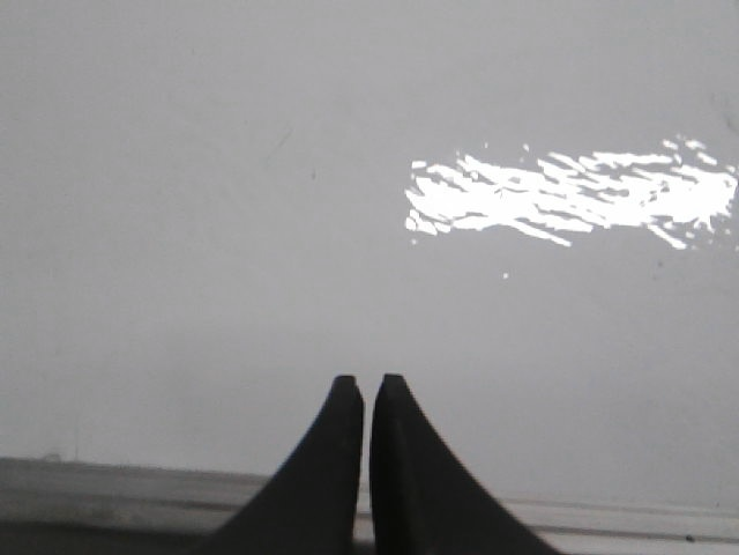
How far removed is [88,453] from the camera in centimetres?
19.4

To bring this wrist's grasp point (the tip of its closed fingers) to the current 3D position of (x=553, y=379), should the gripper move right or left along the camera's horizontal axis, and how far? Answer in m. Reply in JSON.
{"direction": "right", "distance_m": 0.065}

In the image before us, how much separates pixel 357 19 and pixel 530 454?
18.6 cm

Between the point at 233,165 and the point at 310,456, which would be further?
the point at 233,165

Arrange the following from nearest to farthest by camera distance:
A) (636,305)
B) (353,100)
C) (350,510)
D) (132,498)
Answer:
(350,510) → (132,498) → (636,305) → (353,100)

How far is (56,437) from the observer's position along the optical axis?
195 mm

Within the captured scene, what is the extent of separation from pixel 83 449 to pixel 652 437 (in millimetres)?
193

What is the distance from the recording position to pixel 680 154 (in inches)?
8.98

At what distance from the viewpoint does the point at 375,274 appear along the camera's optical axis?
213 millimetres

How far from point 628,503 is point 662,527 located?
1.2 centimetres

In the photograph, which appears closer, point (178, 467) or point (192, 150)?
point (178, 467)

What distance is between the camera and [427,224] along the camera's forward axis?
0.219 m

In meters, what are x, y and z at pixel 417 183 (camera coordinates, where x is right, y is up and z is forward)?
(0.019, 0.028, 0.224)

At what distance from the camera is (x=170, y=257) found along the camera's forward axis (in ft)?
0.703

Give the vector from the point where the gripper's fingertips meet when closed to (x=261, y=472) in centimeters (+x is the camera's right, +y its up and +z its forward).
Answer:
(-3.6, -4.0, 7.6)

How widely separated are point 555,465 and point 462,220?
9.2cm

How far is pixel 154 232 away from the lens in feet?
0.712

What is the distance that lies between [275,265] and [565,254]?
0.359ft

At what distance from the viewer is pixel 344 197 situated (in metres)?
0.222

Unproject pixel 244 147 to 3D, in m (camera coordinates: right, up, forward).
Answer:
(-0.050, 0.043, 0.228)

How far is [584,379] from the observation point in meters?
0.201

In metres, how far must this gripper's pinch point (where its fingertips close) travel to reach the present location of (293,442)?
0.089

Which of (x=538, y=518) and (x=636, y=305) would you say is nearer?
(x=538, y=518)

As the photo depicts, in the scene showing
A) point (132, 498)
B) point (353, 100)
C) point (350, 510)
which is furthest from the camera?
point (353, 100)

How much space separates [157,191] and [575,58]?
0.589ft

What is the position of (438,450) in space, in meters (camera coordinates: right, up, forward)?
(0.010, -0.029, 0.084)

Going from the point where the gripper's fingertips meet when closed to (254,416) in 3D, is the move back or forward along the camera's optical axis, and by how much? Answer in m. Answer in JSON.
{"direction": "forward", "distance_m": 0.081}
